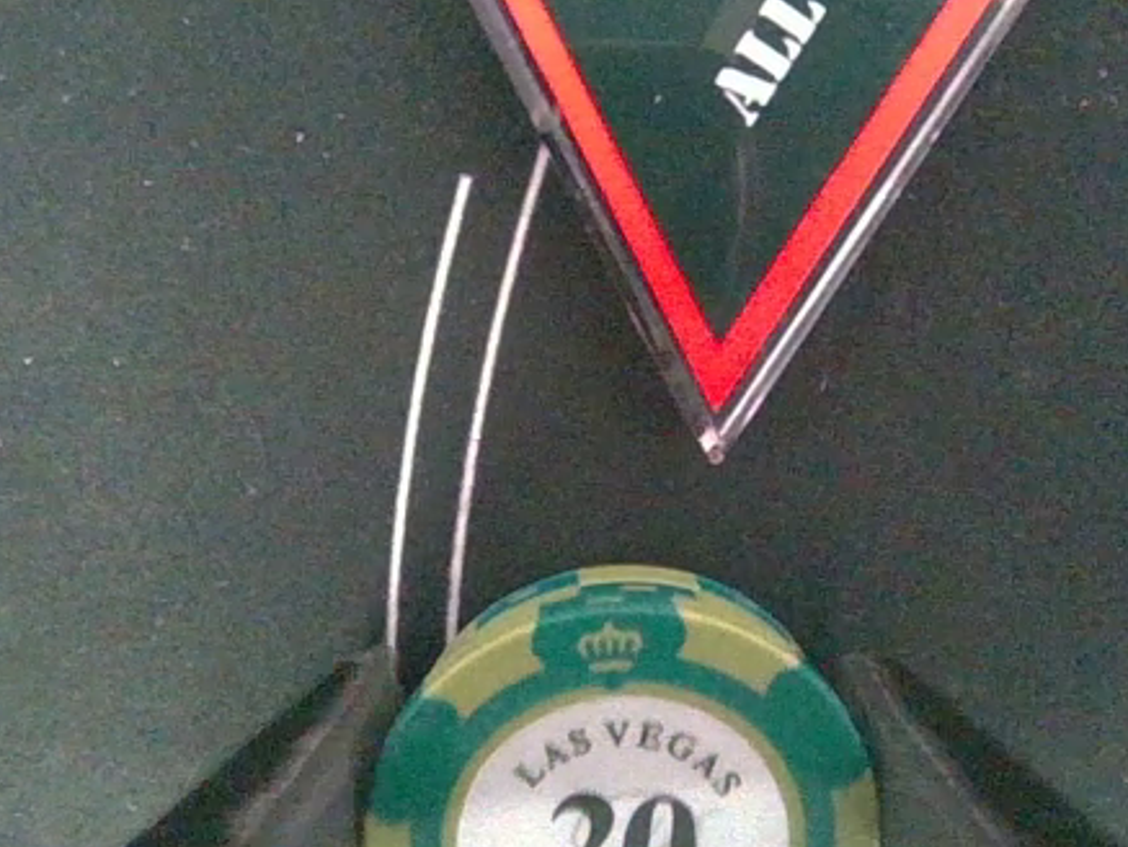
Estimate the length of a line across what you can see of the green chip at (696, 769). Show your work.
Physical size ≈ 3.8 cm
Edge pixels: (378, 769), (871, 769)
Size in pixels = 871 − 378 = 493 px
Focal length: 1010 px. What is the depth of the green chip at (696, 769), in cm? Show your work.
Depth = focal length × physical size ÷ size in pixels = 1010 × 3.8 ÷ 493 = 7.8 cm
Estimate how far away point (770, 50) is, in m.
0.079
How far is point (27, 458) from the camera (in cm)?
9.3
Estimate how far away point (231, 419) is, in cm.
9.3
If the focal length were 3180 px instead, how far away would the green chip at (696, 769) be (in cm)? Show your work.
Depth = focal length × physical size ÷ size in pixels = 3180 × 3.8 ÷ 493 = 24.5 cm
